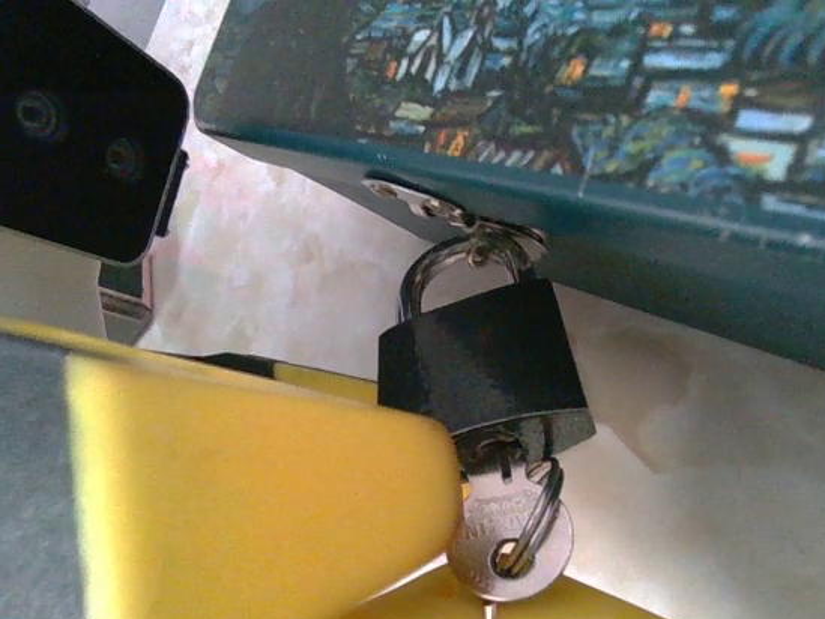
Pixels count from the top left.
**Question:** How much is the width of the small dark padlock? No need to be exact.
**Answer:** Side to side, the width of the small dark padlock is about 31 millimetres.

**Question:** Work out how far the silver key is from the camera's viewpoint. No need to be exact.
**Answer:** The silver key has a depth from the camera of 80 millimetres.

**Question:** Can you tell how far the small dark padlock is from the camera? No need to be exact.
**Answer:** The depth of the small dark padlock is 87 millimetres.

